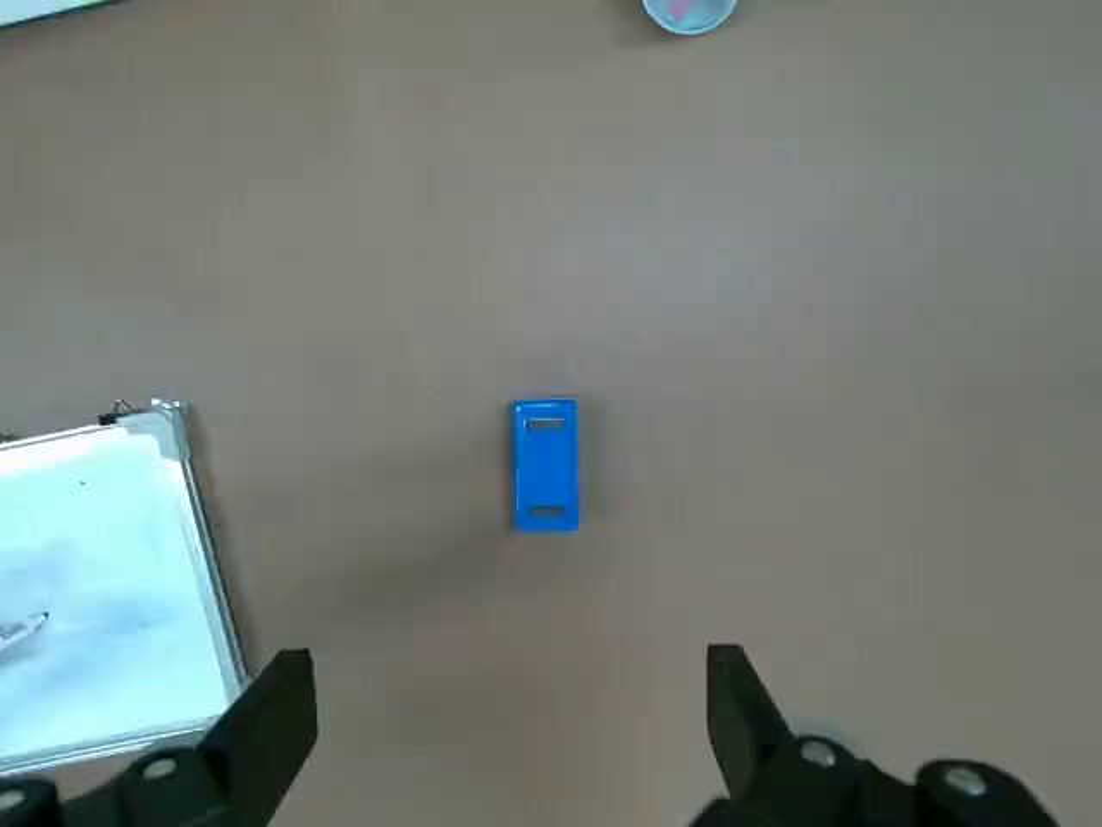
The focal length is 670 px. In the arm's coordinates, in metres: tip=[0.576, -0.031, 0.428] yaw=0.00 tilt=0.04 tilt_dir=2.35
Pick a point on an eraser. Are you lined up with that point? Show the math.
Eraser: at (546, 462)
Going straight down, the gripper lands at: (557, 442)
Offset right in the picture ~ -0.009 m
Offset up in the picture ~ -0.016 m
Picture right, in the arm's axes = (cos(yaw), sin(yaw)) = (cos(0.00), sin(0.00)) = (1.000, 0.000)
Picture up, in the arm's axes = (-sin(yaw), cos(yaw)) = (0.000, 1.000)
Move = offset right * picture right + offset up * picture up = -0.009 * (1.000, 0.000) + (-0.016) * (0.000, 1.000) = (-0.009, -0.016) m
Goal = tip + move = (0.576, -0.031) + (-0.009, -0.016) = (0.567, -0.047) m
Distance to move = sqrt((-0.009)**2 + (-0.016)**2) = 0.018 m
Lined up (within 0.02 m)? 0.018 < 0.02, so yes
